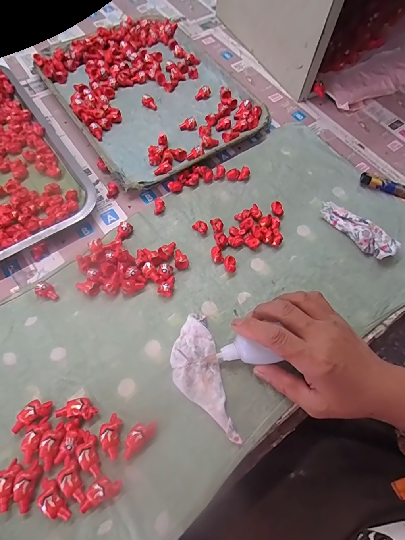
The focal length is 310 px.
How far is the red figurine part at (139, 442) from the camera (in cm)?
29.5
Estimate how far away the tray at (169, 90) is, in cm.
49.4
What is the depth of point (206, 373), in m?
0.32
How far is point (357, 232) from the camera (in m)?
0.39
